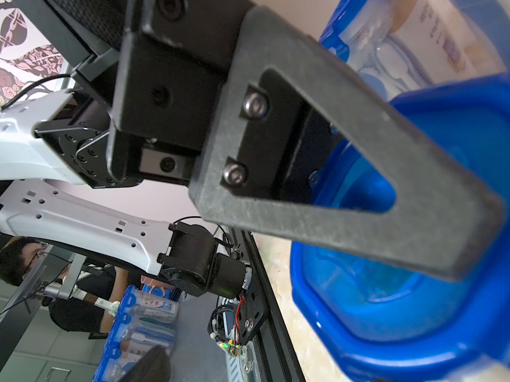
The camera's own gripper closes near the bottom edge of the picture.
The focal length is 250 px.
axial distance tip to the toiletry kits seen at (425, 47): 17.0 centimetres
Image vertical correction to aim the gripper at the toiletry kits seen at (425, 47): Up
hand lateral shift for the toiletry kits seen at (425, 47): Right by 12.3 centimetres
